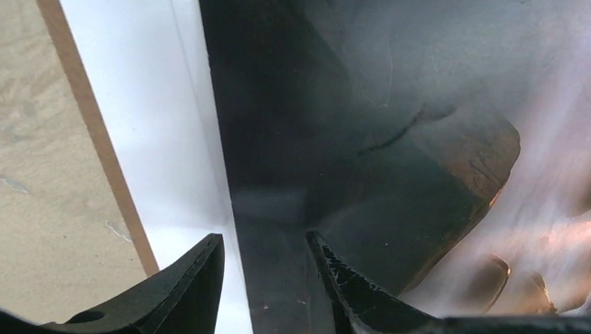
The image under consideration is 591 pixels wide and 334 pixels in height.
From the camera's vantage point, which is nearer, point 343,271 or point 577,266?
point 343,271

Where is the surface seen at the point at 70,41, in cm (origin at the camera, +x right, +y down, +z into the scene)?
(-6.9, -3.9, 11.7)

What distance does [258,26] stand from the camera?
115 mm

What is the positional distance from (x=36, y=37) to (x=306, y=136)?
0.295 feet

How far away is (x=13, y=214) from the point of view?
157mm

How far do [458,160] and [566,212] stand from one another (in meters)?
0.055

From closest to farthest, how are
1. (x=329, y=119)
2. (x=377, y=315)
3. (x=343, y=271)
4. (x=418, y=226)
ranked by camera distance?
1. (x=377, y=315)
2. (x=343, y=271)
3. (x=329, y=119)
4. (x=418, y=226)

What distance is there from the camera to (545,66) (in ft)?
0.401

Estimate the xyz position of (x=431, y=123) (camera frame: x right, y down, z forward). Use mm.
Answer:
(46, -15, 133)

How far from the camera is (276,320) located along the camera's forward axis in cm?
19.2

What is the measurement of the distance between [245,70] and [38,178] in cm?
9.4

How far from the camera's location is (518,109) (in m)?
0.131

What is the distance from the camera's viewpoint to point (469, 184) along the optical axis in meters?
0.147

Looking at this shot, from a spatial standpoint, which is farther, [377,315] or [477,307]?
[477,307]

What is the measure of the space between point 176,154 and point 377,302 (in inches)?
3.56

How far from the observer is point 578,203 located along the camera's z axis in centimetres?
15.3

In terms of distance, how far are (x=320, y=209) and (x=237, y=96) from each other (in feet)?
0.182

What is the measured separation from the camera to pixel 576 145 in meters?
0.139

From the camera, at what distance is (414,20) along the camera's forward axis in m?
0.114

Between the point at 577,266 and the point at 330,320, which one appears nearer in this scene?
the point at 330,320

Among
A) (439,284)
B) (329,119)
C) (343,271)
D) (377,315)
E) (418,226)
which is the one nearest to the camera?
(377,315)

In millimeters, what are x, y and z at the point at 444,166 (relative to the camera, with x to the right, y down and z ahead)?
(54, 0, 143)
